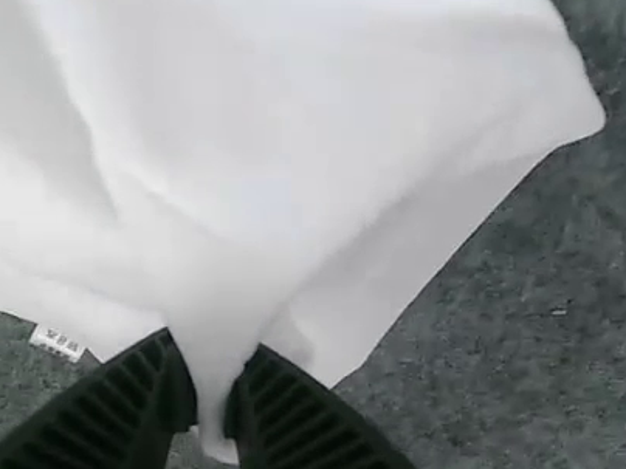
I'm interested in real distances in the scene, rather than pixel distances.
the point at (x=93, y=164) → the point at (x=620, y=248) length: 138 millimetres
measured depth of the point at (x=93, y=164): 143 millimetres
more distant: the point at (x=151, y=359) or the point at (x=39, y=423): The point at (x=151, y=359)
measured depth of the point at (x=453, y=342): 201 millimetres
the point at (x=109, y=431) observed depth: 99 millimetres
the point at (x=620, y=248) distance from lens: 194 millimetres
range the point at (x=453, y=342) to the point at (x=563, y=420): 45 millimetres
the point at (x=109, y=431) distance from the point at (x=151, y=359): 20 millimetres
